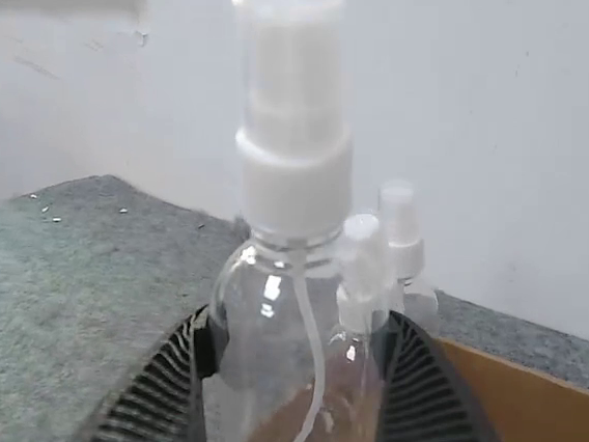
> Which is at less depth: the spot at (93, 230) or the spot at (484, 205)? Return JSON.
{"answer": "spot at (484, 205)"}
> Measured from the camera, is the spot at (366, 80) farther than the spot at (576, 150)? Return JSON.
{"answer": true}
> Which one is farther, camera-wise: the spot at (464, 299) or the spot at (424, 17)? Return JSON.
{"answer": "spot at (464, 299)"}
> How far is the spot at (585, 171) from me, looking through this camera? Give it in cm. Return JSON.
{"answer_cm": 28.9}
